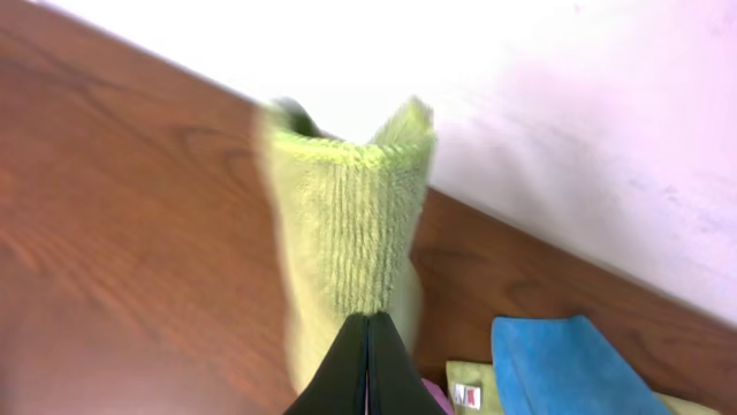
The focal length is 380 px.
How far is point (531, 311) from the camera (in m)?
0.481
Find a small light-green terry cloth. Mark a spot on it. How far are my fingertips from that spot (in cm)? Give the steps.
Where the fingertips would meet: at (364, 343), depth: about 9.5 cm
Small light-green terry cloth: at (466, 374), depth: about 43.4 cm
Forward = object depth - fingertip depth = 43.4 - 9.5 = 33.9 cm
Right of the fingertips: about 11.9 cm
Down from the fingertips: about 16.1 cm
Total distance = sqrt(forward^2 + right^2 + down^2) = sqrt(33.9^2 + 11.9^2 + 16.1^2) = 39.4 cm
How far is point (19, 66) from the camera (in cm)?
58.8
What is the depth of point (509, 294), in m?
0.488
